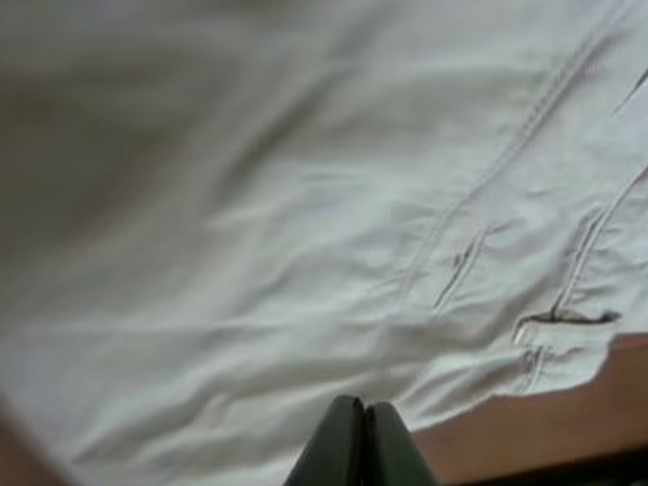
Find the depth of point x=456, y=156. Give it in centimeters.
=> 18.6 centimeters.
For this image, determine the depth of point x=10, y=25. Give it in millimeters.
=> 135 millimeters.
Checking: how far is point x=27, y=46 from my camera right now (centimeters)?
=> 14.0 centimeters.
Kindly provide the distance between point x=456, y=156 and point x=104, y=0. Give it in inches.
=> 4.6 inches.
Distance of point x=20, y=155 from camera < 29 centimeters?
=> Yes.
